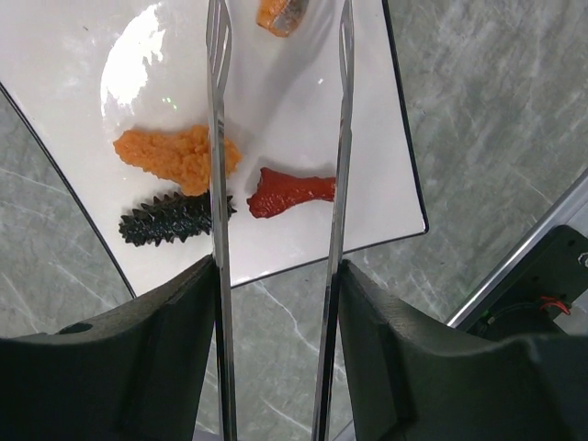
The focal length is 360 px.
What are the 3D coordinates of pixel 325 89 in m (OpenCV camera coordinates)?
(0.020, -0.081, 0.218)

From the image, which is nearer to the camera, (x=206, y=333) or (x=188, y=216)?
(x=206, y=333)

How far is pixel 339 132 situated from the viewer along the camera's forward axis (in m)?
0.230

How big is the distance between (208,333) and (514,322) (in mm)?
279

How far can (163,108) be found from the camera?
0.215 meters

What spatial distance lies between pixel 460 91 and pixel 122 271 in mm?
261

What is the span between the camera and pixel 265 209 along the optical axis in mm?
229

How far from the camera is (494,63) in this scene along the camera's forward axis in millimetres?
234

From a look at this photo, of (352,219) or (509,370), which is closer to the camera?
(509,370)

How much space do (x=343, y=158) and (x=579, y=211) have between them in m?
0.212

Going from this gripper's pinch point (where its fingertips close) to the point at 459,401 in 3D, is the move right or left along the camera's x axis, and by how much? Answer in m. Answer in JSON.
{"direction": "right", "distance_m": 0.028}

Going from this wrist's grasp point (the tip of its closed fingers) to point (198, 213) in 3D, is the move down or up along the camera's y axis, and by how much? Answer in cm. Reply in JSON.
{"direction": "up", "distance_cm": 2.3}

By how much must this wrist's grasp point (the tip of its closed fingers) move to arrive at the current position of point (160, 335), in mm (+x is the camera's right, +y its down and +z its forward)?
(-25, 9, -65)

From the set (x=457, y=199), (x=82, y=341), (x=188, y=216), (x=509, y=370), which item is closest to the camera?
(x=509, y=370)

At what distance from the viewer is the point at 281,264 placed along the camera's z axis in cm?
26.4

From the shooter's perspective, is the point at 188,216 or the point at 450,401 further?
the point at 188,216

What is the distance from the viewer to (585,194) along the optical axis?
0.285m

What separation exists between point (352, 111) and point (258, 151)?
2.52 inches

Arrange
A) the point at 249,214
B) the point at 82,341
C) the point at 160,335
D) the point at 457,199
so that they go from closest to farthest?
the point at 82,341 < the point at 160,335 < the point at 249,214 < the point at 457,199

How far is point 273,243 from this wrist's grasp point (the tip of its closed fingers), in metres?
0.108

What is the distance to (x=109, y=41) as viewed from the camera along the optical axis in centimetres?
19.4

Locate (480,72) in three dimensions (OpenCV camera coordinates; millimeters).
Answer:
(124, -99, 235)

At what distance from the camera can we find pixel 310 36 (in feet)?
0.669

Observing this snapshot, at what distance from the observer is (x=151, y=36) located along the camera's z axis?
197 mm

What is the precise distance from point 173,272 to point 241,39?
15.9 centimetres

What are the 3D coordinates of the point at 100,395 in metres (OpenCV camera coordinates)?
(-0.032, 0.029, 0.060)

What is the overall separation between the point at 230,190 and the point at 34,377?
0.646 feet
